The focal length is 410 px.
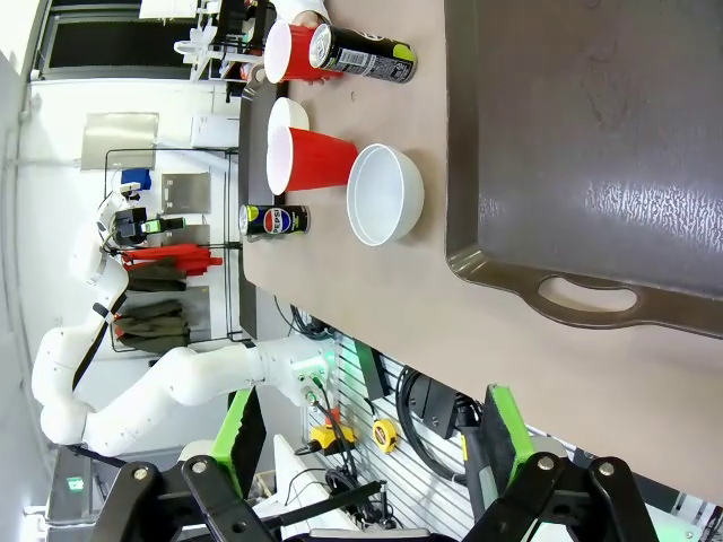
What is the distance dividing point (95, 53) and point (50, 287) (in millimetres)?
2196

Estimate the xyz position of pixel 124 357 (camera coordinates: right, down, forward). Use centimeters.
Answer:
(-233.7, 77.4, 352.1)

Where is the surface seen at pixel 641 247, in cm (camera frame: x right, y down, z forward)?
(19.5, -2.2, 23.9)

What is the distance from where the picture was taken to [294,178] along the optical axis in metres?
0.513

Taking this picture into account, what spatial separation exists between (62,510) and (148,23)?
4.441 metres

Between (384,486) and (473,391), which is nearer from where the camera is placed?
(473,391)

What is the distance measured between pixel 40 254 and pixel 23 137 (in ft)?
3.649

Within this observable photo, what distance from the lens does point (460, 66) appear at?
13.91 inches

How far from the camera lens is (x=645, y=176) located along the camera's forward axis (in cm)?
23.0

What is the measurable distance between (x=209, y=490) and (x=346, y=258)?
53.2cm

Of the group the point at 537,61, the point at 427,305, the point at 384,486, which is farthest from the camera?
the point at 384,486

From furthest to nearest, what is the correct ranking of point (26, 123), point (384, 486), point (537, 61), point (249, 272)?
point (26, 123)
point (249, 272)
point (384, 486)
point (537, 61)

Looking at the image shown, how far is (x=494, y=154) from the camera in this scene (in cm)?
35.0

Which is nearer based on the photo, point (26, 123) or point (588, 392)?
point (588, 392)

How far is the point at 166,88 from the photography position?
3174 millimetres

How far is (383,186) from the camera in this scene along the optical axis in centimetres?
50.3

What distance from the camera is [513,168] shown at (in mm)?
333

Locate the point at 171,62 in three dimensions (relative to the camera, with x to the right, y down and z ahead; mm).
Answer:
(-1748, -1979, 3103)

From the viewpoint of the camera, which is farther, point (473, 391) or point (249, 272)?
point (249, 272)

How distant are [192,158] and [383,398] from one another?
3.256 m

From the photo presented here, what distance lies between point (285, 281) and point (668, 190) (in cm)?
71.7

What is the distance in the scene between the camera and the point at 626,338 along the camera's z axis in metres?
0.256

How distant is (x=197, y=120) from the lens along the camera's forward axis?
10.411 ft
